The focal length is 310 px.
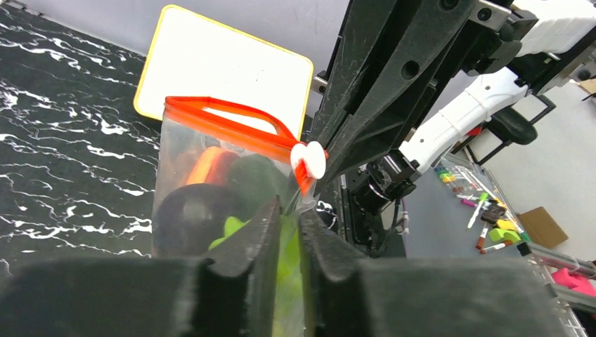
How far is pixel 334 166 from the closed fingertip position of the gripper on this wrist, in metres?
0.033

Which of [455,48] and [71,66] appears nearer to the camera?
[455,48]

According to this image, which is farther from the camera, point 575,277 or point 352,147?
point 575,277

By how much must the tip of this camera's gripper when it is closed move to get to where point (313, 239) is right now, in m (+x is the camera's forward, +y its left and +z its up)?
(-0.055, -0.008, -0.003)

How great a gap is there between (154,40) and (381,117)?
49.2 cm

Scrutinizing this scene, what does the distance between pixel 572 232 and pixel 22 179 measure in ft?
9.120

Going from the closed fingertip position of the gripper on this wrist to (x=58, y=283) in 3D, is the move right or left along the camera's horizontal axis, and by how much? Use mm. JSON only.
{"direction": "left", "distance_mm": 23}

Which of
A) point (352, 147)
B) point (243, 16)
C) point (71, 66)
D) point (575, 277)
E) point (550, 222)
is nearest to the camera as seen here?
point (352, 147)

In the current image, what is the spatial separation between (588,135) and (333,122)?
280.9 cm

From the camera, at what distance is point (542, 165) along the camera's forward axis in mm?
2280

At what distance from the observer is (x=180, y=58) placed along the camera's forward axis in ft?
1.736

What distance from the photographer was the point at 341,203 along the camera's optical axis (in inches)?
23.28

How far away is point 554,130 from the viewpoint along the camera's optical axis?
2274mm

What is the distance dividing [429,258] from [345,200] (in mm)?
204

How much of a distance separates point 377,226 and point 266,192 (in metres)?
0.479

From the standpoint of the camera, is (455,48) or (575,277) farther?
(575,277)

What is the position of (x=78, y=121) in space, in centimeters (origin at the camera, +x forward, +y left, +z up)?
(47.3, 33.7, 7.9)

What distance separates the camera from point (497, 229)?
0.733m

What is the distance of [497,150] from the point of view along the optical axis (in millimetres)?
1964

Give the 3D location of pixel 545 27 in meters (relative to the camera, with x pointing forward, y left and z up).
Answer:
(0.308, -0.259, 0.148)

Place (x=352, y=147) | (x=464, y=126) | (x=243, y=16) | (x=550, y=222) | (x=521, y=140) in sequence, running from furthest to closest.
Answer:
(x=550, y=222) > (x=521, y=140) > (x=243, y=16) > (x=464, y=126) > (x=352, y=147)

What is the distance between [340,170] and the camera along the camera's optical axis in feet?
0.560

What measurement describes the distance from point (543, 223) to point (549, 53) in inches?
90.20

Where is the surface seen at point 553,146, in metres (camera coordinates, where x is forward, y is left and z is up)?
(2.253, -1.960, 0.188)

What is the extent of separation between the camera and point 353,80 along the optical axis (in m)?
0.154

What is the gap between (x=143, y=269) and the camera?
0.034m

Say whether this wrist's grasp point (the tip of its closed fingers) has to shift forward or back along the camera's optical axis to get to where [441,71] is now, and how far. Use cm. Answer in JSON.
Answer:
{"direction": "forward", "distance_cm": 2.5}
